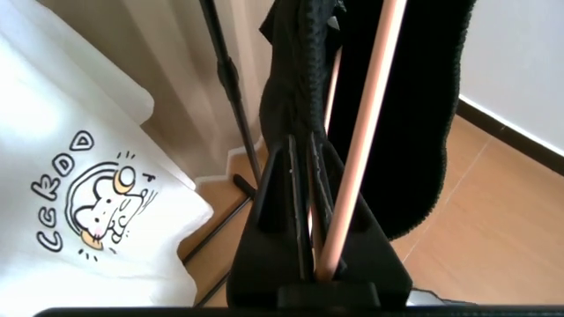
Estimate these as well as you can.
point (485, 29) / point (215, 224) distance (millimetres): 1299
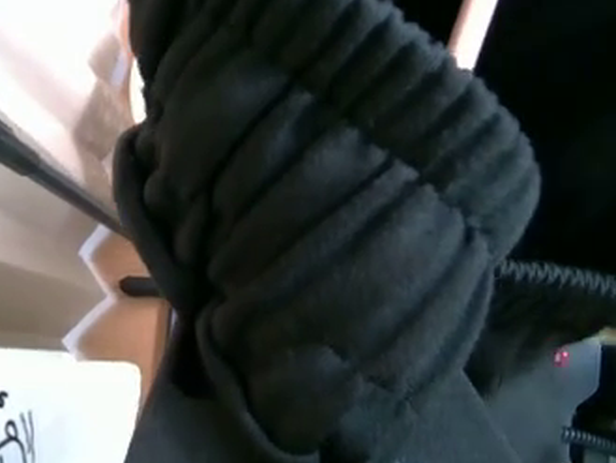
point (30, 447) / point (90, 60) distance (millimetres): 895
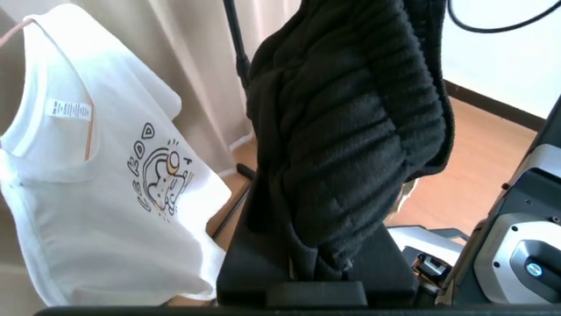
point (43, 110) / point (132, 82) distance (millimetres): 256
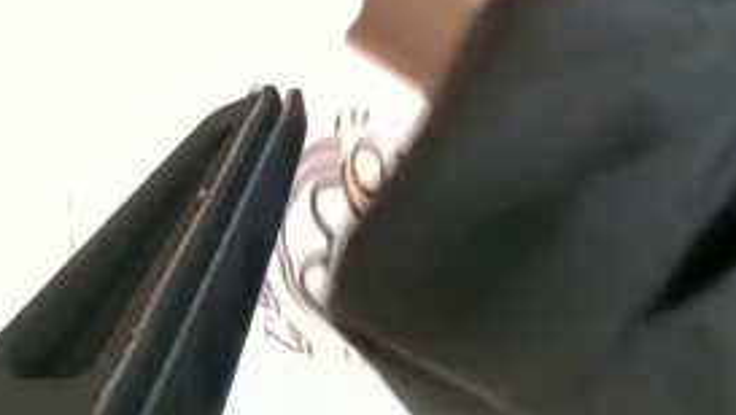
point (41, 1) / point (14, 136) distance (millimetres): 81
